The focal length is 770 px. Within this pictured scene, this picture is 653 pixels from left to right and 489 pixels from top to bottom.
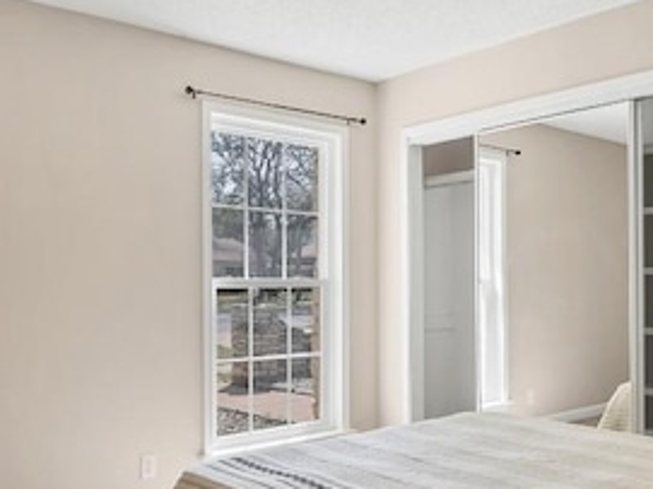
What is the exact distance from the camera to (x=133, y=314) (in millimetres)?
3880

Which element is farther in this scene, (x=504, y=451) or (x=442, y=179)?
(x=442, y=179)

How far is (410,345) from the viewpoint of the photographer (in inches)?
191

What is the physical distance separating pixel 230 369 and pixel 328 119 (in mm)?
1652

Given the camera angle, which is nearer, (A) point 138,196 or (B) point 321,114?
(A) point 138,196

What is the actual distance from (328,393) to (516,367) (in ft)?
3.87

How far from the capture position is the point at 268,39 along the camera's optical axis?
4161mm

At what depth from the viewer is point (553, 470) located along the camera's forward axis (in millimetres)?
2440

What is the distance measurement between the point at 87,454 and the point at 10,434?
1.29 ft

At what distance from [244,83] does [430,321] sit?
6.09ft

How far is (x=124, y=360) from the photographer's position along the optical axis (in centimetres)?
384

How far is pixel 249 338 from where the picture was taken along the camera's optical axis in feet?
14.5

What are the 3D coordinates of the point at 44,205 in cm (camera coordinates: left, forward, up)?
(132, 361, 18)

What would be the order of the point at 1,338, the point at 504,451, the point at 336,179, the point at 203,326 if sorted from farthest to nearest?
1. the point at 336,179
2. the point at 203,326
3. the point at 1,338
4. the point at 504,451

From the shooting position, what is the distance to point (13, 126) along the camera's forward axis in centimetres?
354

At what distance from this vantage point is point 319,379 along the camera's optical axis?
4.81m

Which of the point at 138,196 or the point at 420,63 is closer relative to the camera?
the point at 138,196

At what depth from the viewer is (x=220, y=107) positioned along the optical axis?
4268 mm

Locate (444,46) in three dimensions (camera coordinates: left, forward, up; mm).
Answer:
(-664, 4352, 1104)

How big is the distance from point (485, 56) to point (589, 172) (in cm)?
93

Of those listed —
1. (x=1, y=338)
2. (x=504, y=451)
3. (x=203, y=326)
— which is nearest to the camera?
(x=504, y=451)

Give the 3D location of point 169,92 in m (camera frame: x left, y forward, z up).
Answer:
(0.82, 4.06, 0.79)

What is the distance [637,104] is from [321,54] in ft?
5.71
